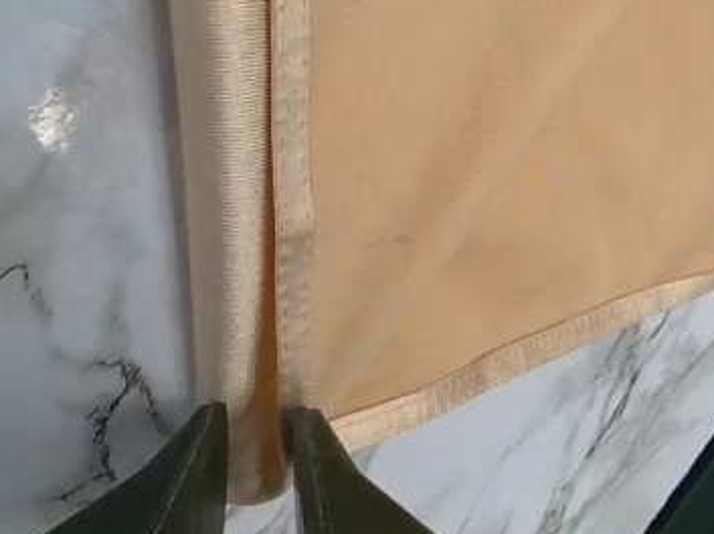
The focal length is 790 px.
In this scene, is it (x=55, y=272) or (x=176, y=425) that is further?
(x=176, y=425)

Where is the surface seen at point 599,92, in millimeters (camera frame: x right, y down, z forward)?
(53, -38, 181)

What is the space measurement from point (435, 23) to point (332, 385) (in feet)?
0.238

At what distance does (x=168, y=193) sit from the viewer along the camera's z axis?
0.132m

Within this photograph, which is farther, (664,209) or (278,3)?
(664,209)

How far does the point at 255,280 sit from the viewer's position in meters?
0.139

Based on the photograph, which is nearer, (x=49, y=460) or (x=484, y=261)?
(x=49, y=460)

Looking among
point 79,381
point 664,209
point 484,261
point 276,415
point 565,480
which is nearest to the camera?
point 79,381

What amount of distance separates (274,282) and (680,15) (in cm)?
11.5

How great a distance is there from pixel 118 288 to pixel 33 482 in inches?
1.57

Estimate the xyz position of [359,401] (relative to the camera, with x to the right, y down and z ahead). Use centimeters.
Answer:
(0.0, 2.9, 17.1)

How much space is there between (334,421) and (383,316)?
26 millimetres

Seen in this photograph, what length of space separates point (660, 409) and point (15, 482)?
0.663 feet

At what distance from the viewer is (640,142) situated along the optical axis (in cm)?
19.5

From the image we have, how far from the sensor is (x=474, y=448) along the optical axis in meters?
0.210

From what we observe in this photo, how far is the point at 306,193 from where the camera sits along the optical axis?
13.9 centimetres

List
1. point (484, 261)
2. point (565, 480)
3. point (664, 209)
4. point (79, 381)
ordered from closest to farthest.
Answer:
point (79, 381)
point (484, 261)
point (664, 209)
point (565, 480)

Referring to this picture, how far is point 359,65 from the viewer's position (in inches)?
5.50

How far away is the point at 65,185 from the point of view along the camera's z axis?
0.398 ft

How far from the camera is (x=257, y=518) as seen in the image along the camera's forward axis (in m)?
0.174

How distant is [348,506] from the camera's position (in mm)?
93

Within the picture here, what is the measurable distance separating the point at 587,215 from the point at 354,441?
0.253ft

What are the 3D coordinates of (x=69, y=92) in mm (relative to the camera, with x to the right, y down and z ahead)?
(-43, -26, 117)
